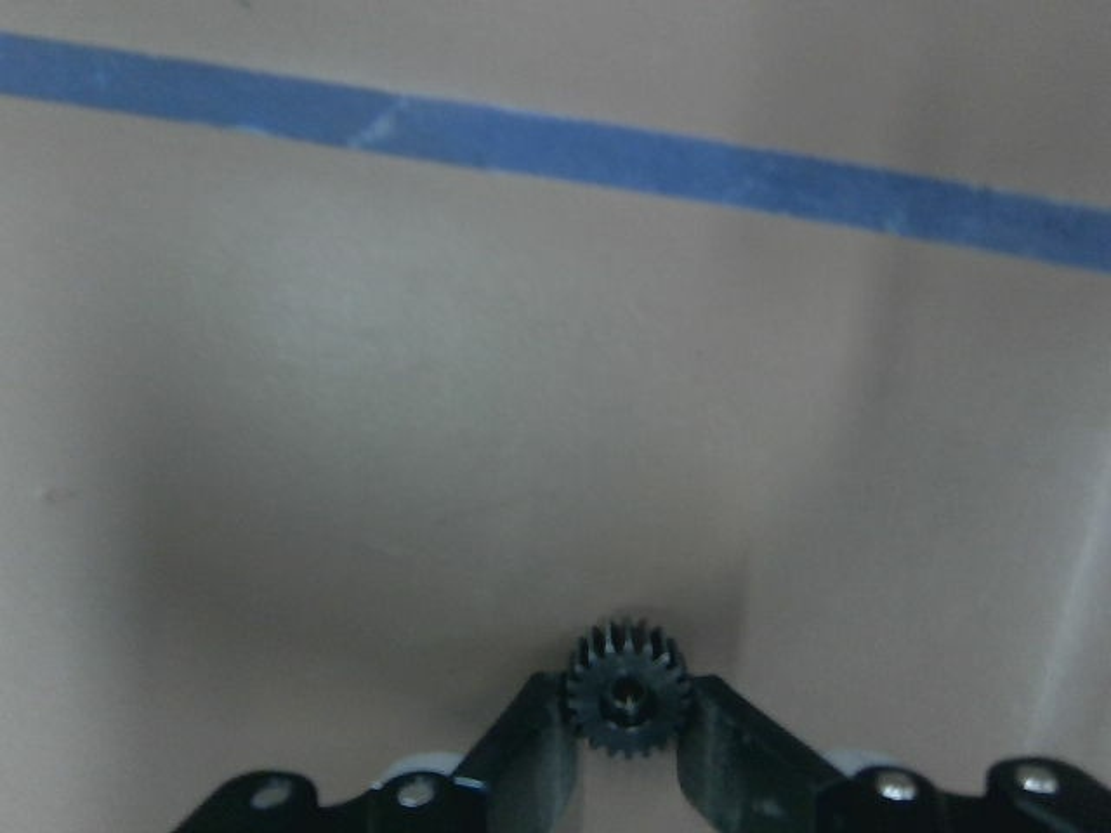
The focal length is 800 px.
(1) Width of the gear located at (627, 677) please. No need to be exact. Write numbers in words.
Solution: Two centimetres
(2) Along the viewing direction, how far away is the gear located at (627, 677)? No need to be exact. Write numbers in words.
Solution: Fourteen centimetres
